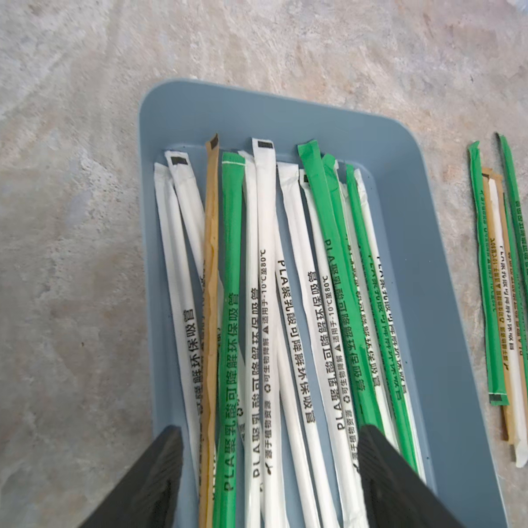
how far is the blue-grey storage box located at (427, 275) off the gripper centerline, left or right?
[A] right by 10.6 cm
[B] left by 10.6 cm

A

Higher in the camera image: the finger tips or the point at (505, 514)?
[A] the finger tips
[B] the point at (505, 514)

A

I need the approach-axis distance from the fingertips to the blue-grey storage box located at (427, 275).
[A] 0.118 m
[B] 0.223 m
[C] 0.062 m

A

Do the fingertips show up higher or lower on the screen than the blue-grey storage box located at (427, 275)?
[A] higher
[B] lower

B

